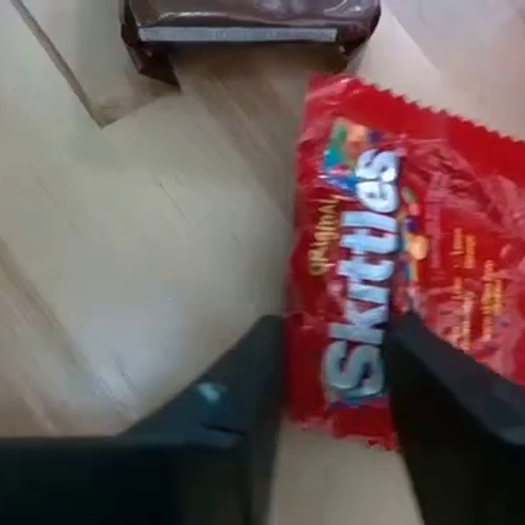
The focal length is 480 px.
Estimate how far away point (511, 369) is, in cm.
10.3
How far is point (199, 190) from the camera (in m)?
0.109
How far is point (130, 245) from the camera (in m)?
0.103
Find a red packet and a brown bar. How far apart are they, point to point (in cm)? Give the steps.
Red packet: at (425, 270), depth ≈ 9.9 cm
Brown bar: at (250, 24), depth ≈ 10.7 cm
Difference across the image ≈ 6.7 cm
Depth difference = 10.7 − 9.9 = 0.8 cm
Distance = √(difference across the image² + depth difference²) = √(6.7² + 0.8²) = 6.7 cm
